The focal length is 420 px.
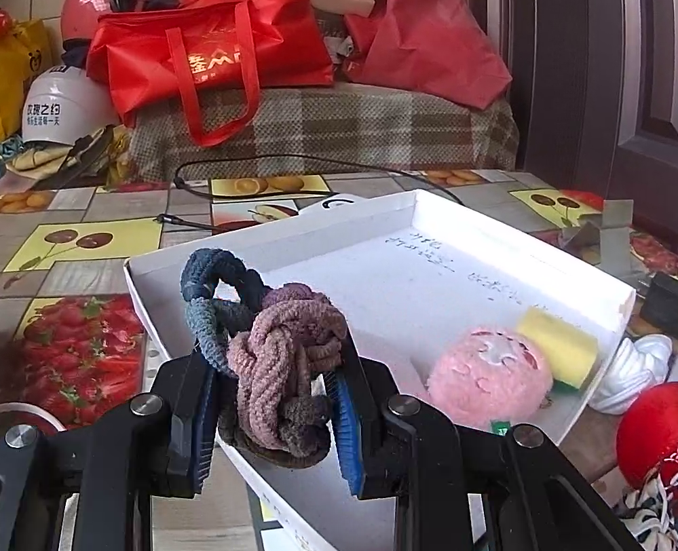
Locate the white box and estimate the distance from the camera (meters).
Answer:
(420, 218), 0.431 meters

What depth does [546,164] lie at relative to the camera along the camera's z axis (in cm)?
81.7

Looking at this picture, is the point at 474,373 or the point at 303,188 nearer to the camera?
the point at 474,373

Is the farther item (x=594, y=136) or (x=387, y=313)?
(x=594, y=136)

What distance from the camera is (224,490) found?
169mm

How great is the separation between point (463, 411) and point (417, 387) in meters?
0.027

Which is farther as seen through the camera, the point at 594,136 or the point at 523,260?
the point at 594,136

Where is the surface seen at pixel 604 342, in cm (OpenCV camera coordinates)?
(21.0, 5.7, 27.9)

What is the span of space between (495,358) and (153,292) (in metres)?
0.214

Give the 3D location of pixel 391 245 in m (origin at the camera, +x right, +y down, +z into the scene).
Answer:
(0.050, -0.028, 0.394)

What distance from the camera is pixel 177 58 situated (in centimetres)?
54.5

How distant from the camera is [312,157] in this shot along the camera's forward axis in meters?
0.669

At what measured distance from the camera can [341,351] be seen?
10.2 centimetres

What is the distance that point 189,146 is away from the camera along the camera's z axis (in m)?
0.627

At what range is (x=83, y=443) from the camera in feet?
0.218

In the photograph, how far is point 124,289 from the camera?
0.303 meters

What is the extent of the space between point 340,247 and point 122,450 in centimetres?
32.0

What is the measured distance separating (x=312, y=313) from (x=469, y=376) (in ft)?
0.406
